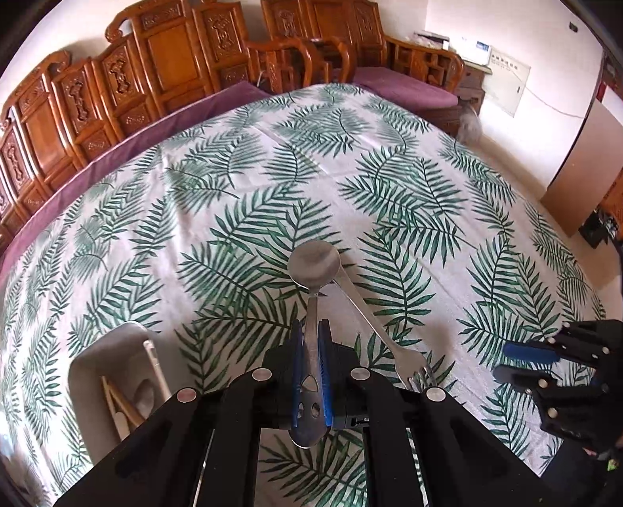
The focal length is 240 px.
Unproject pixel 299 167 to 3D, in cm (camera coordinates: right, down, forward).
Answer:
(-1.7, -11.8, 32.1)

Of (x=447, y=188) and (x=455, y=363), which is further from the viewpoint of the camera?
(x=447, y=188)

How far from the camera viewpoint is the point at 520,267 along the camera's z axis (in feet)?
0.733

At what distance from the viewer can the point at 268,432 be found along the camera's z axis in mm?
151

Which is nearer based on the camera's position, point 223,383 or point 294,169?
point 223,383

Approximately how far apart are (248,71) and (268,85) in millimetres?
216

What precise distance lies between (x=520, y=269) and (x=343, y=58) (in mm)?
711

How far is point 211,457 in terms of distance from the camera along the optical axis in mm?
41

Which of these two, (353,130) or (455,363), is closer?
(455,363)

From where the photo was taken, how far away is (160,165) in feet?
1.182

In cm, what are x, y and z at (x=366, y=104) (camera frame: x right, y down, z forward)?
(12.1, -33.0, 45.8)

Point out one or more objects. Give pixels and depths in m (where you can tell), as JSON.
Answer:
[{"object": "white utensil", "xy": [156, 369]}, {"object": "steel spoon", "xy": [315, 264]}, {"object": "grey utensil tray", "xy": [97, 360]}, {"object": "steel fork", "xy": [374, 317], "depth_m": 0.203}, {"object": "purple-cushioned bench", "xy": [402, 87], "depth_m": 0.792}]

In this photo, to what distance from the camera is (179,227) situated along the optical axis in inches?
10.58

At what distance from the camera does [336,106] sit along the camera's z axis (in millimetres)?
450

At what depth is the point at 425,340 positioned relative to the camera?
188 mm

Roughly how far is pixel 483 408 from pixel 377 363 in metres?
0.118

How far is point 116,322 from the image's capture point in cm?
19.9

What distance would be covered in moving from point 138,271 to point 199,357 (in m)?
0.138
